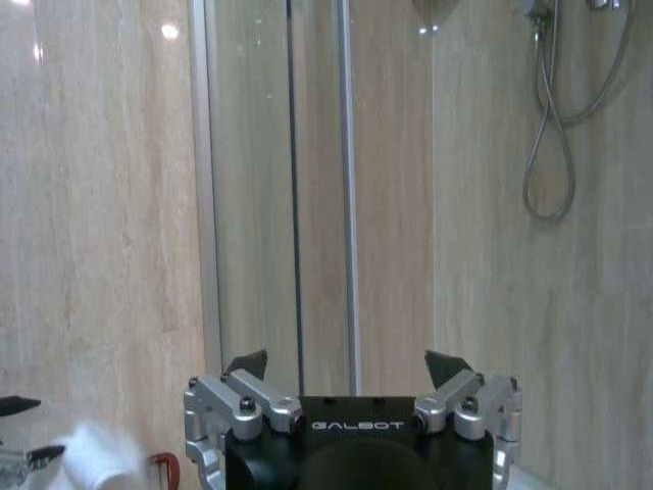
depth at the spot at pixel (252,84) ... 81.9 cm
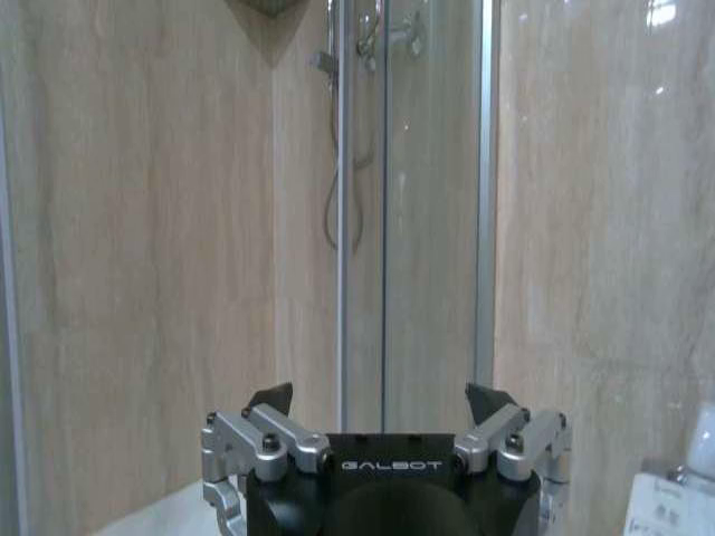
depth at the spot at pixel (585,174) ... 73.9 cm
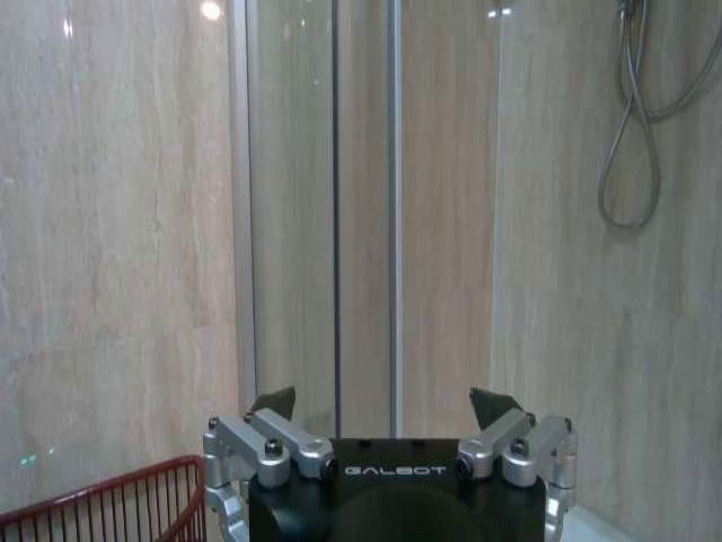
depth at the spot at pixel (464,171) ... 115.7 cm
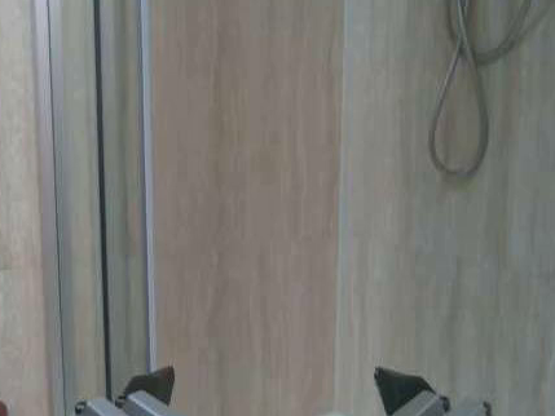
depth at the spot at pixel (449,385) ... 106.1 cm
